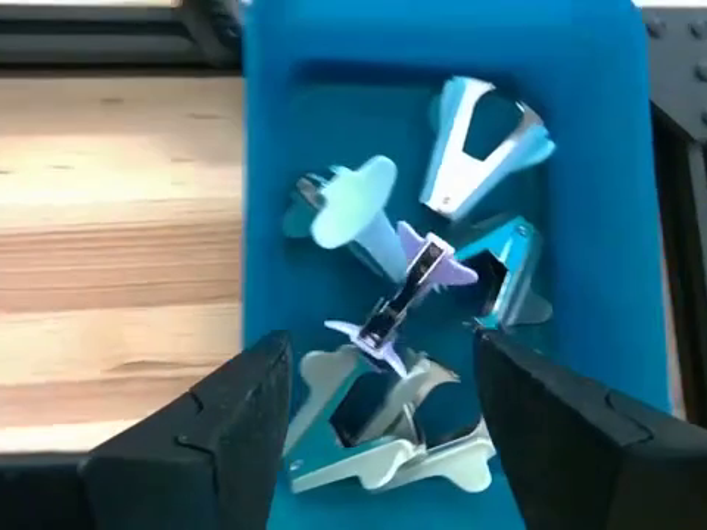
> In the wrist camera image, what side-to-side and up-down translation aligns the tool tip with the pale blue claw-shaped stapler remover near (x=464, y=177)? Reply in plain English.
The move is 1.5 in to the right and 0.9 in up.
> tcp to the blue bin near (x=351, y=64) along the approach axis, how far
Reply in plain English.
The blue bin is 4.4 in ahead.
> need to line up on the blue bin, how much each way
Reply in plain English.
0.3 in to the left and 2.6 in up in the end effector's frame.
